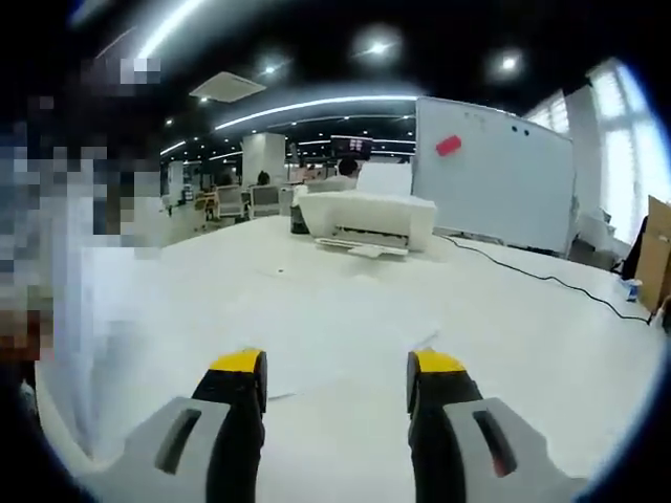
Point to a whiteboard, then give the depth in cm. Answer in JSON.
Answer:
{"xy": [493, 173], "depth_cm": 72.8}

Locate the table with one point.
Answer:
(545,335)

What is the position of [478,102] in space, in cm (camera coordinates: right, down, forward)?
(247.5, -265.6, 253.3)

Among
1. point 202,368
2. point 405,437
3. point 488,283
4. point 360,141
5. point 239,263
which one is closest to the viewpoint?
point 405,437

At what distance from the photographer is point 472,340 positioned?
256mm

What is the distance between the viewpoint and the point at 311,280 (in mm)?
440

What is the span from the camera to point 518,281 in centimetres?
42.5

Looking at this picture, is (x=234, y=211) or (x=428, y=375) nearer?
(x=428, y=375)

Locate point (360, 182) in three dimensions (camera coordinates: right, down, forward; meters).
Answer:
(0.101, -0.303, 0.893)

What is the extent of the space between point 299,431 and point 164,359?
7.65 inches

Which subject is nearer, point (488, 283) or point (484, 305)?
point (484, 305)

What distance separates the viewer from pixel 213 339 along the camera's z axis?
0.25m

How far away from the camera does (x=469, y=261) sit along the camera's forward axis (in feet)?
1.84

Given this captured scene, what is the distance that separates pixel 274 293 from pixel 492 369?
14.37 inches

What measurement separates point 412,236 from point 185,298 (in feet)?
1.98

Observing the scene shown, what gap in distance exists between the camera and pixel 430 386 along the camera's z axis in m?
0.07

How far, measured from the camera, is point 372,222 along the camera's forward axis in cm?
67.0

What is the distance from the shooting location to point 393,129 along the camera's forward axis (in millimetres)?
4593

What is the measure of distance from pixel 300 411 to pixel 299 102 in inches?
185.54
